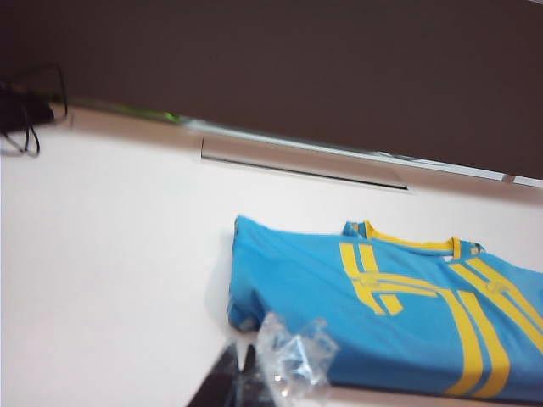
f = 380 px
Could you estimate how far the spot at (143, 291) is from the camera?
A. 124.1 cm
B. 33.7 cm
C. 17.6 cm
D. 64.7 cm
B. 33.7 cm
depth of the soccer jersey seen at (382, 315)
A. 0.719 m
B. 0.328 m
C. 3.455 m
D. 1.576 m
B. 0.328 m
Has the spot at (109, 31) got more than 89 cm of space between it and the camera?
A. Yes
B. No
B. No
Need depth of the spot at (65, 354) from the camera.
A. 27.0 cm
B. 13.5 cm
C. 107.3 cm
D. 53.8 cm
A. 27.0 cm
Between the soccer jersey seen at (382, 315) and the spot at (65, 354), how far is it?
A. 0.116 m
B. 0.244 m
B. 0.244 m
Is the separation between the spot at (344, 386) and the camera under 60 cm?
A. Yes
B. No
A. Yes
